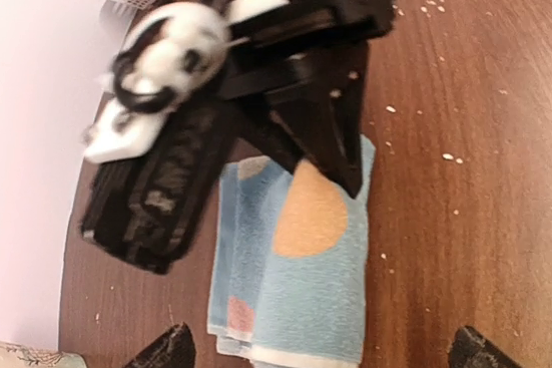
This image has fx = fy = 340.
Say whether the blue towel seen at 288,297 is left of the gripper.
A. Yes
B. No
A. Yes
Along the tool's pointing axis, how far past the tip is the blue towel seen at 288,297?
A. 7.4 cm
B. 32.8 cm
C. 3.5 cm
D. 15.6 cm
C. 3.5 cm
